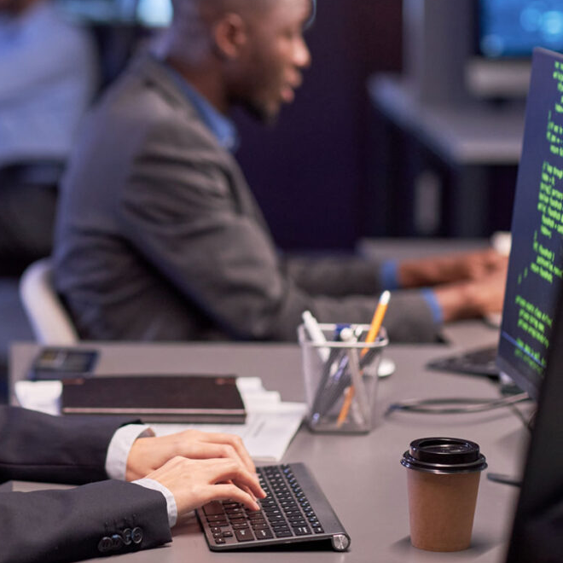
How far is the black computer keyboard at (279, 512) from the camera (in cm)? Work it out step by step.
Edges: (196, 512), (335, 512)
Physical size parallel to the image plane ~ 15.1 cm
Size in pixels = 335 - 196 = 139 px
Focal length ~ 2090 px
Distance = focal length * physical size / size in pixels = 2090 * 15.1 / 139 = 227.0 cm
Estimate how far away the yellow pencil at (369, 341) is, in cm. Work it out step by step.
Edges: (389, 290), (338, 426)
Physical size parallel to the image plane ~ 17.9 cm
Size in pixels = sqrt((389 - 338)**2 + (426 - 290)**2) = 145 px
Distance = focal length * physical size / size in pixels = 2090 * 17.9 / 145 = 258.0 cm
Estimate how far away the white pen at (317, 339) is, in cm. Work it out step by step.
Edges: (304, 311), (327, 359)
Physical size parallel to the image plane ~ 6.7 cm
Size in pixels = sqrt((327 - 304)**2 + (359 - 311)**2) = 53 px
Distance = focal length * physical size / size in pixels = 2090 * 6.7 / 53 = 264.2 cm
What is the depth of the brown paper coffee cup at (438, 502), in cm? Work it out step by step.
Edges: (444, 437), (444, 552)
Physical size parallel to the image plane ~ 12.0 cm
Size in pixels = 552 - 437 = 115 px
Distance = focal length * physical size / size in pixels = 2090 * 12.0 / 115 = 218.1 cm
